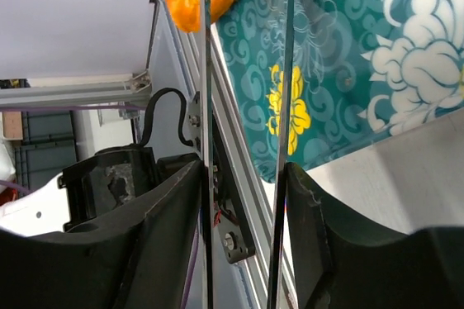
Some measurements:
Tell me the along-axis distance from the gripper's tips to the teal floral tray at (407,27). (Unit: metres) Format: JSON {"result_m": 0.045}
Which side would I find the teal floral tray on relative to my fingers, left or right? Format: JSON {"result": "right"}
